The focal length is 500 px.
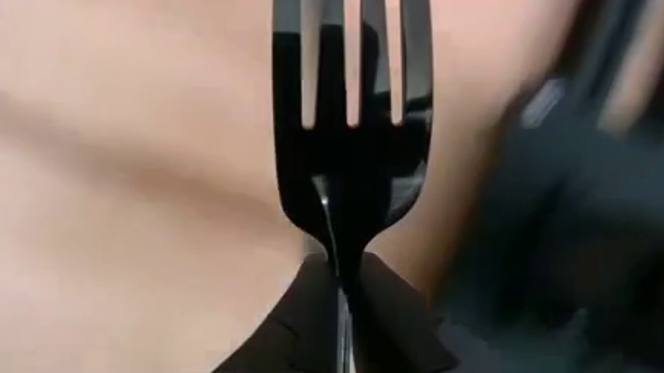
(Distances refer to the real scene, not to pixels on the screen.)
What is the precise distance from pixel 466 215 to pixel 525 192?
0.076 feet

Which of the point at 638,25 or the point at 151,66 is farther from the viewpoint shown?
the point at 638,25

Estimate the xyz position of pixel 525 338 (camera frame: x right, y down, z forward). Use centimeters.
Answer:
(7.2, 5.7, 19.2)

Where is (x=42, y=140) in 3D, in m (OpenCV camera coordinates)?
(-0.097, -0.015, 0.160)

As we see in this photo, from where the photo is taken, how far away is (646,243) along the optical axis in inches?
5.94

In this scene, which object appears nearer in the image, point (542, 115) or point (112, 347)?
point (112, 347)

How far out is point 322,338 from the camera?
6.8cm

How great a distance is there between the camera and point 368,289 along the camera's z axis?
8.9 centimetres

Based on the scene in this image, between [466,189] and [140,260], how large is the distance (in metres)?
0.127

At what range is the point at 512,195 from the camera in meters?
0.194

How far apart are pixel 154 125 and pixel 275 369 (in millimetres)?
131

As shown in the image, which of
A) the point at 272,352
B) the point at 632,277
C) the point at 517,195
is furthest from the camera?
the point at 517,195

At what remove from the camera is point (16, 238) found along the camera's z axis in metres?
0.161

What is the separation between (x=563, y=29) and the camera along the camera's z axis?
0.675 ft

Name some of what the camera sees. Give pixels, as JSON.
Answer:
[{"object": "black fork", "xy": [344, 166]}]

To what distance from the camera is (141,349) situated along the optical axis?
0.176 meters

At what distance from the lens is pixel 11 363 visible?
0.165 m

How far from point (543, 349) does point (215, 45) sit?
0.165m
